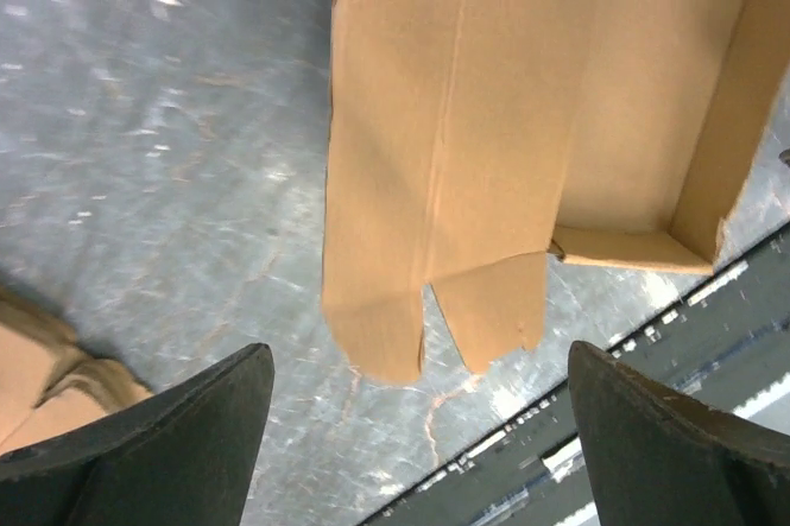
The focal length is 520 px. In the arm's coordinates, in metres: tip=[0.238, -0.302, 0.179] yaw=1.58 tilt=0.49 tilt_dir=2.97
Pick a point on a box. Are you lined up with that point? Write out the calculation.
Box: at (548, 124)
Going straight down, the gripper lands at: (393, 205)
Gap right in the image ≈ 0.061 m
Gap up in the image ≈ 0.054 m
Image right, in the arm's axes = (cos(yaw), sin(yaw)) = (cos(1.58), sin(1.58)) = (-0.009, 1.000)
Image up, in the arm's axes = (-sin(yaw), cos(yaw)) = (-1.000, -0.009)
Move = gap right * image right + gap up * image up = 0.061 * (-0.009, 1.000) + 0.054 * (-1.000, -0.009) = (-0.055, 0.061) m
Goal = tip + move = (0.238, -0.302) + (-0.055, 0.061) = (0.183, -0.241) m
Length of the move = sqrt((-0.055)^2 + 0.061^2) = 0.082 m
Lined up (within 0.02 m)? 0.082 >= 0.02, so no
